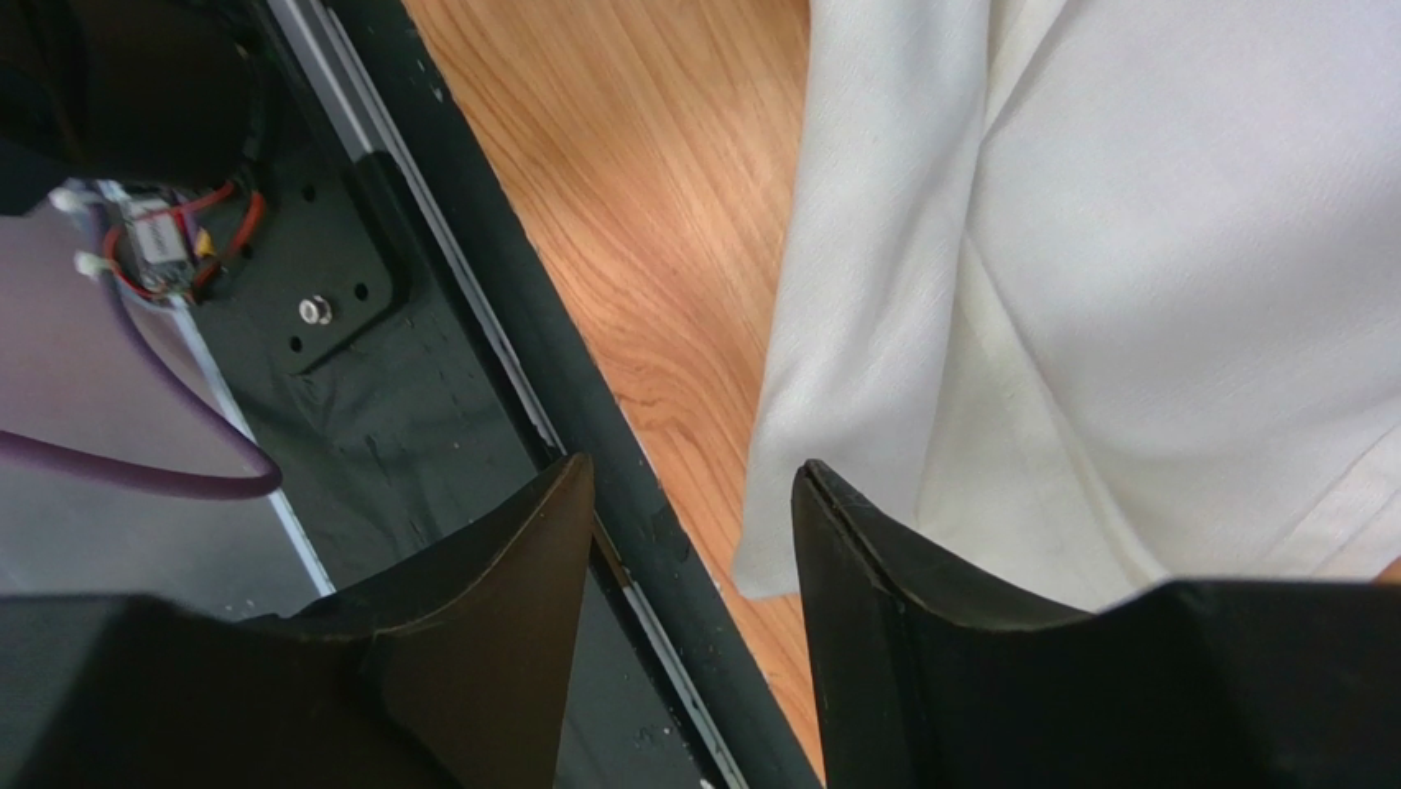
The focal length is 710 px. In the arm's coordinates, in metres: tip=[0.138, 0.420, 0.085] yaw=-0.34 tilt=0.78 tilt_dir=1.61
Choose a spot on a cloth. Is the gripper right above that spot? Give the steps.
Cloth: pixel (1082, 369)
Going straight down, the gripper lands at: (744, 432)
Gap right in the picture ≈ 0.083 m
Gap up in the picture ≈ 0.017 m
Picture right, in the arm's axes = (cos(yaw), sin(yaw)) = (cos(-0.34), sin(-0.34)) = (0.943, -0.333)
Picture up, in the arm's axes = (-sin(yaw), cos(yaw)) = (0.333, 0.943)
Move = gap right * picture right + gap up * picture up = 0.083 * (0.943, -0.333) + 0.017 * (0.333, 0.943) = (0.084, -0.012) m
New position = tip + move = (0.138, 0.420) + (0.084, -0.012) = (0.222, 0.408) m
Distance to move = sqrt(0.084^2 + (-0.012)^2) = 0.085 m
Lined up (within 0.02 m)? 0.085 >= 0.02, so no
